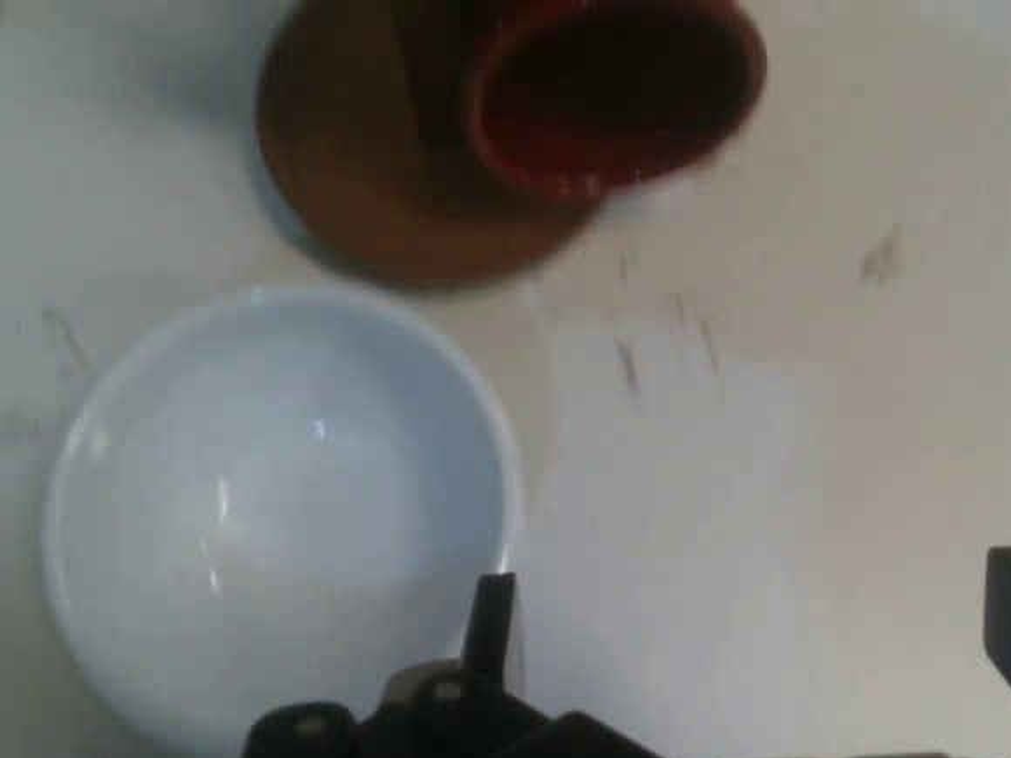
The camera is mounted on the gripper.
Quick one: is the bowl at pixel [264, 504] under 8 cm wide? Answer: no
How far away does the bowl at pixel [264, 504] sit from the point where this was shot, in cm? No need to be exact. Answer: Maybe 38 cm.
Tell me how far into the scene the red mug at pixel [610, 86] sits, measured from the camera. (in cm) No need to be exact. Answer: About 39 cm.
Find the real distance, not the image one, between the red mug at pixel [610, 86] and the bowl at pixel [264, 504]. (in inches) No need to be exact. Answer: Straight line: 8 in.
